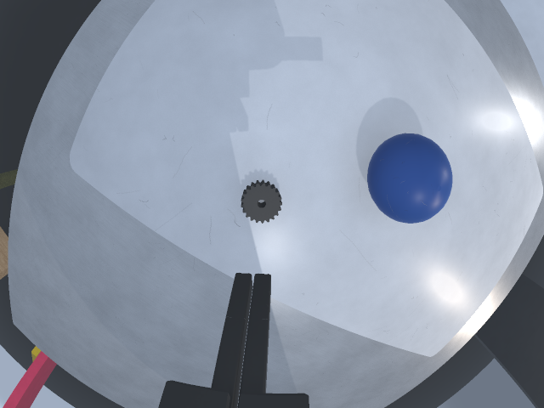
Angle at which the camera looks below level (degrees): 73
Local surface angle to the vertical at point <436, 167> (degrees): 67
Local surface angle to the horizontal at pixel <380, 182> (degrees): 75
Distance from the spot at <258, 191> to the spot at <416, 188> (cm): 11.2
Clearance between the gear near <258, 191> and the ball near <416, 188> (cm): 6.8
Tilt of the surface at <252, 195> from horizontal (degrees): 0
